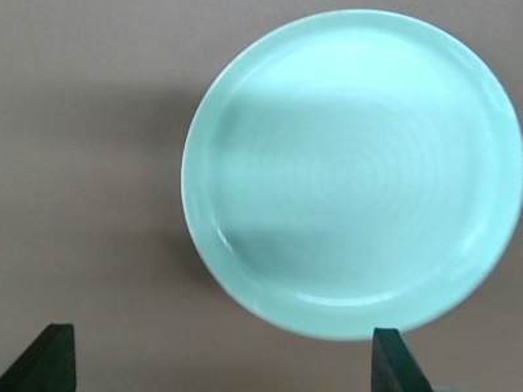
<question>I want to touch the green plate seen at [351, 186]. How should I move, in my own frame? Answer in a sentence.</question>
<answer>The move that takes the tool tip to the green plate seen at [351, 186], in its own frame, is 6.5 cm right, 2.8 cm up and 12.9 cm forward.</answer>
